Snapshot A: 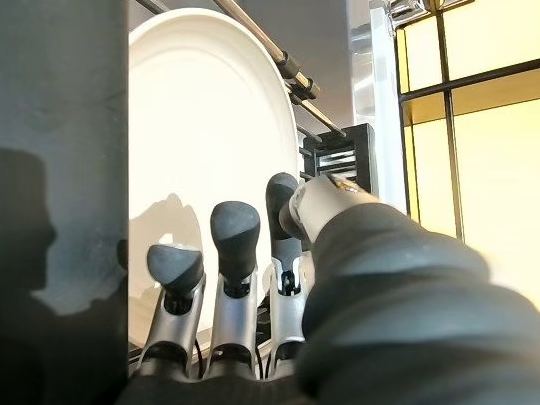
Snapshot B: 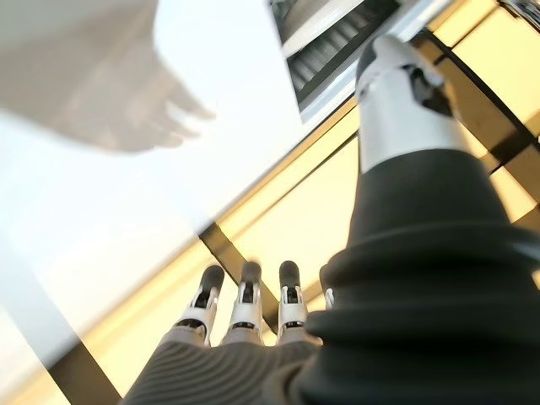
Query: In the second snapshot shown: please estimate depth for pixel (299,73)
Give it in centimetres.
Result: 40.3
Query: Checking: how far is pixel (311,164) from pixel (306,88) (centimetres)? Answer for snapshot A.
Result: 14.4
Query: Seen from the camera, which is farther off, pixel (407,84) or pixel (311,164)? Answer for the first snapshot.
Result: pixel (407,84)
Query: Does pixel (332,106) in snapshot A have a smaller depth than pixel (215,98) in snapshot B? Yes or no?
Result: No.
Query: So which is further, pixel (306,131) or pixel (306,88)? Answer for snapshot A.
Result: pixel (306,131)
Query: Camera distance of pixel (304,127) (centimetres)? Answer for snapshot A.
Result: 38.9
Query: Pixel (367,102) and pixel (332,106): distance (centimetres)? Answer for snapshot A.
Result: 4.5
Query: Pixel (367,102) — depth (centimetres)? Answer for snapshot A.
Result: 41.1
